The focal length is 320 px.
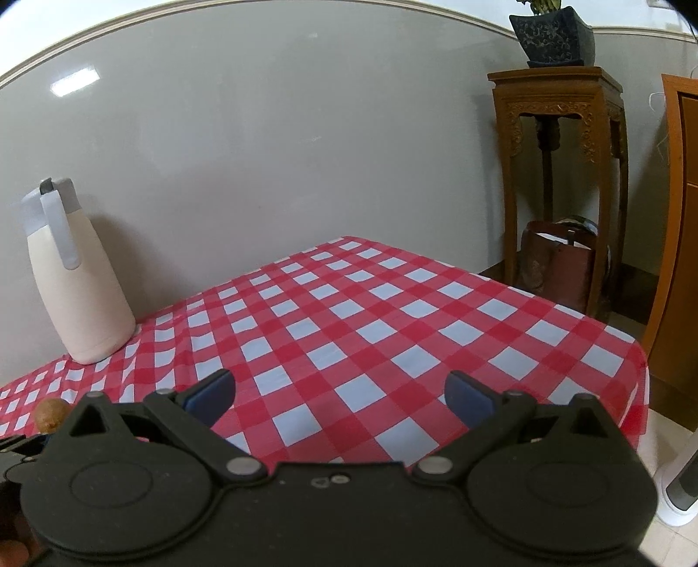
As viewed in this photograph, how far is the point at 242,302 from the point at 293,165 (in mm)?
277

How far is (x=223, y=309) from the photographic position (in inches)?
16.86

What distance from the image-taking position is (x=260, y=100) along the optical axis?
0.485 m

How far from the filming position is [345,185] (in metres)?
0.614

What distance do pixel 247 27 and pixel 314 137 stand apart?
261 mm

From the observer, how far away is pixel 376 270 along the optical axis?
44.1cm

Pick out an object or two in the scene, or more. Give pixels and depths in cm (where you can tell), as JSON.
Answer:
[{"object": "wooden stand", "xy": [605, 174], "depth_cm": 46.2}, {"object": "kiwi", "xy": [51, 413]}]

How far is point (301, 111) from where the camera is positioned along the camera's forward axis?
52.6cm

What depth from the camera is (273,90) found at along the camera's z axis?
0.488 metres

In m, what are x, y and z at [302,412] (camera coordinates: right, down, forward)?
(-0.029, 0.089, 0.235)

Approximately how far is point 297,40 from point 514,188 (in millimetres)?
606

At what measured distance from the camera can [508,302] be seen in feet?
0.984

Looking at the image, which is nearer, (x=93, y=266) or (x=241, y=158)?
(x=93, y=266)

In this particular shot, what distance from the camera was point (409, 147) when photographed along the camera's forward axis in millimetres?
657

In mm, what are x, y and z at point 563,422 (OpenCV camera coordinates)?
(58, 33, 65)

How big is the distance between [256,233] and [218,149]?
0.166 meters

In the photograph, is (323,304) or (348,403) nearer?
(348,403)

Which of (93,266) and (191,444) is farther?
(93,266)
